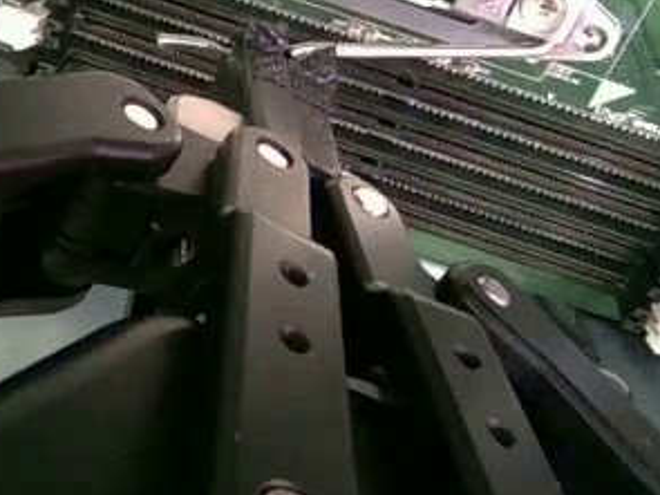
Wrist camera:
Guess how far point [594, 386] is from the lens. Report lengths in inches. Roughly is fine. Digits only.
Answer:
5
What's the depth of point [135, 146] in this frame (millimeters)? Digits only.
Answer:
103
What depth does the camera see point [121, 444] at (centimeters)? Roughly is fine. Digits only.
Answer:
7
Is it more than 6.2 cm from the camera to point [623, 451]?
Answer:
yes
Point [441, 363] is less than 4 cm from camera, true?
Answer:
no
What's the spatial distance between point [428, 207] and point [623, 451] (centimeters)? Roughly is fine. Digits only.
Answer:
10
